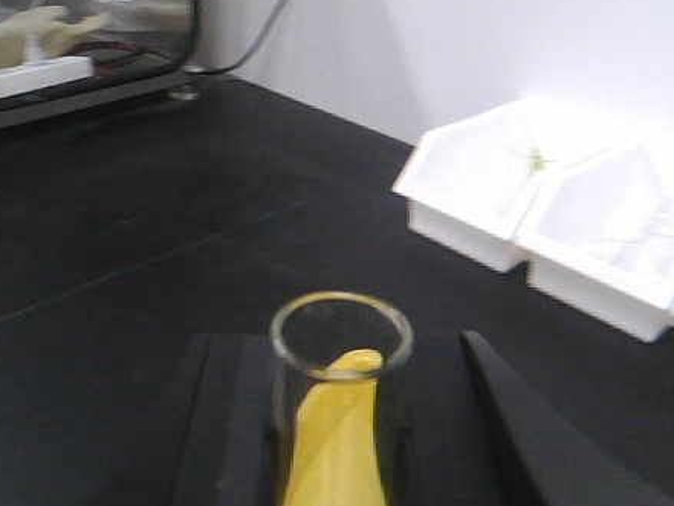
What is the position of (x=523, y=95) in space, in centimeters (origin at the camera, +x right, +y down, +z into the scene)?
(24.4, -20.6, 97.5)

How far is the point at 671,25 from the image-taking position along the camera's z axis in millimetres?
812

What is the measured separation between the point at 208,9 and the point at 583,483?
4.433 ft

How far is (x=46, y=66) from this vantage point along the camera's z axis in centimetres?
106.9

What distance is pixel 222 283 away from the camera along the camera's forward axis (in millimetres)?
777

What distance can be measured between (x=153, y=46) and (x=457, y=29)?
49.4cm

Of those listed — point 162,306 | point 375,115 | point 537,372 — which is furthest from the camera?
point 375,115

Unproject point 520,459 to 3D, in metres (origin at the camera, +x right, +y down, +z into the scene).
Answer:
(0.020, 0.022, 0.084)

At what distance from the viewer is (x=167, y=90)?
49.03 inches

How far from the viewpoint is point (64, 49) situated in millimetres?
1095

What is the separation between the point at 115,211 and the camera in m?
0.903

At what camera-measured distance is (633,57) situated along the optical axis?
2.804ft

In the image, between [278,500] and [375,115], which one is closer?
[278,500]

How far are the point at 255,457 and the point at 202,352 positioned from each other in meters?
0.026

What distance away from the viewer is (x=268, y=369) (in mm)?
110

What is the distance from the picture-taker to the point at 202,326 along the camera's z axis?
0.711 meters

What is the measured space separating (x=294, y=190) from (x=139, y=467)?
2.936 feet

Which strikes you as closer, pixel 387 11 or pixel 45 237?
pixel 45 237

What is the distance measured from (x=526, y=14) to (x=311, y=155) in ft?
1.159

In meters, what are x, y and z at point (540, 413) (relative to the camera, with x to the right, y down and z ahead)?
(0.024, 0.019, 0.093)

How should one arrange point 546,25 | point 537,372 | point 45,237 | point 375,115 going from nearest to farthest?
1. point 537,372
2. point 45,237
3. point 546,25
4. point 375,115

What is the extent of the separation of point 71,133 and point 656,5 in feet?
2.651
